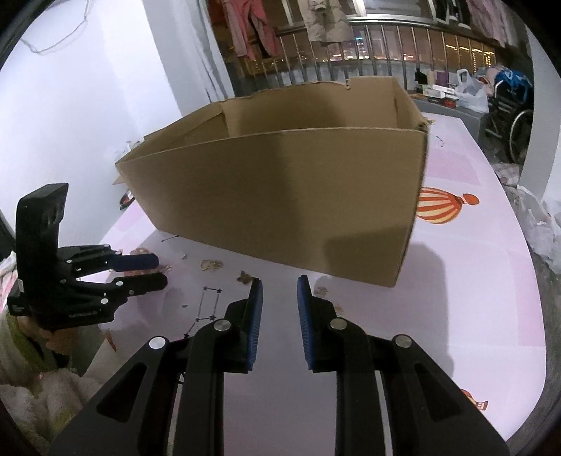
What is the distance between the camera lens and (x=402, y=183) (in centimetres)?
8.0

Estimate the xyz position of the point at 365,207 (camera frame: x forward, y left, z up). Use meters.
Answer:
(0.099, -0.043, 0.012)

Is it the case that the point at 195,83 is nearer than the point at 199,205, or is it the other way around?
the point at 199,205

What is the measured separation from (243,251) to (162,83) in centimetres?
137.3

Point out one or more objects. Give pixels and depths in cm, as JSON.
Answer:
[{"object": "cardboard box", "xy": [280, 196], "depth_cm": 11.9}]

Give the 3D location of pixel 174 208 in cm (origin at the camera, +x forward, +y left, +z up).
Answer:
(19.6, 10.3, 2.4)

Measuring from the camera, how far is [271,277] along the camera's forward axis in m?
0.174

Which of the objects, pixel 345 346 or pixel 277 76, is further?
pixel 277 76

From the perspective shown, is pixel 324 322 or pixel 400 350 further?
pixel 324 322

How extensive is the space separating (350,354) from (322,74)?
2.410 meters

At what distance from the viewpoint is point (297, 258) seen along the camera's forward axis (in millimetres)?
163

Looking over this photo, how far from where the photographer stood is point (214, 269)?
19.6cm

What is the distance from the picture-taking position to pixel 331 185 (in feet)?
0.324

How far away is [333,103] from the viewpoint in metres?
0.250

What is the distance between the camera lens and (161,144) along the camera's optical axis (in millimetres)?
257

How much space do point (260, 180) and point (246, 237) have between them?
66 mm

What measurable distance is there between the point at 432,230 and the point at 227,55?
6.634 feet

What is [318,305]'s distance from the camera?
93mm
